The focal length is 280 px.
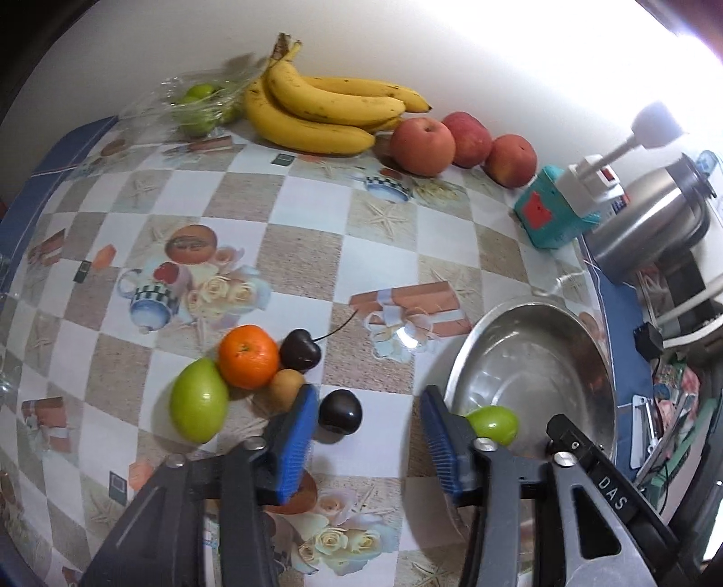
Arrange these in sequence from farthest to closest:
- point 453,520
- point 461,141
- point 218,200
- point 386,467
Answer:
1. point 461,141
2. point 218,200
3. point 386,467
4. point 453,520

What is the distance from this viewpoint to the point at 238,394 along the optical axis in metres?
0.171

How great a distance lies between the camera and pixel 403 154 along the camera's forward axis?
0.259m

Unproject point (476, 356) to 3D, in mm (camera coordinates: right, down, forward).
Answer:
(87, 30, 206)

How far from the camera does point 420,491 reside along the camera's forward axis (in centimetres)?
17.2

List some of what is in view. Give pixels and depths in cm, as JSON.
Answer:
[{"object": "green fruit", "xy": [199, 400], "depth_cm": 13.4}, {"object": "teal box", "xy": [549, 212], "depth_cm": 25.4}, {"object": "dark cherry", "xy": [341, 413], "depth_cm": 16.2}]

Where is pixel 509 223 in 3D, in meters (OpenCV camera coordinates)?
(0.176, -0.117, 0.296)

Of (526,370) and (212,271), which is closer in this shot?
(212,271)

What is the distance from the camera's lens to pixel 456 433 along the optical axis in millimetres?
80

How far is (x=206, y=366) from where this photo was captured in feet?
0.487

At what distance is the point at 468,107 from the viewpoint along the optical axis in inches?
11.74

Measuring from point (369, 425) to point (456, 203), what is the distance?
0.806 feet

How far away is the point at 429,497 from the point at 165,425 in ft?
0.651

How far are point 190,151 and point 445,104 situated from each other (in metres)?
0.344

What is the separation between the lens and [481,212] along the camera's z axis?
0.946ft

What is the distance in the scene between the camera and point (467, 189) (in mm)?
300

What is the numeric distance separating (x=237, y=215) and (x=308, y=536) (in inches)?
10.27

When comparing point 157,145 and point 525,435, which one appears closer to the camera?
point 525,435
